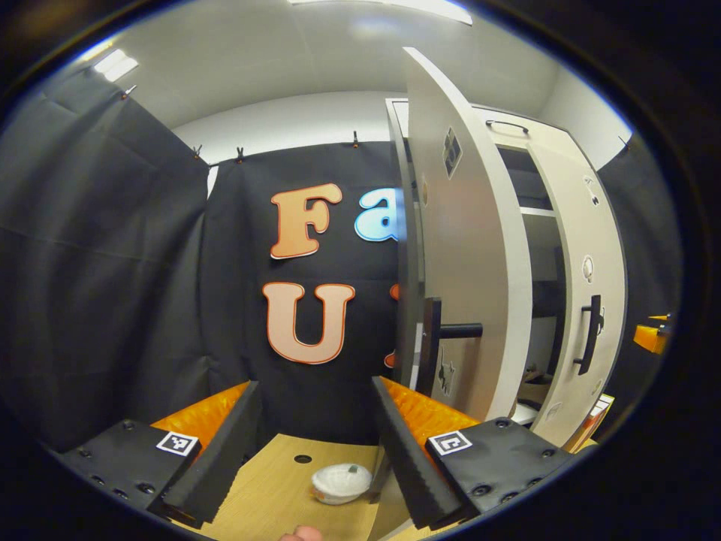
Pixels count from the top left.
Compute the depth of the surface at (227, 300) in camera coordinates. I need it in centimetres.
Approx. 91.2 cm.
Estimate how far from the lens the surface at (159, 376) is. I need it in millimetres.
Approx. 569 mm.
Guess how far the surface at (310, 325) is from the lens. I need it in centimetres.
Approx. 88.8 cm.
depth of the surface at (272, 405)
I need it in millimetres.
Approx. 858 mm.
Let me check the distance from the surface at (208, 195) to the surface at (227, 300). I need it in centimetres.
Approx. 66.2 cm.
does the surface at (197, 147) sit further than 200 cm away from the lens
No.
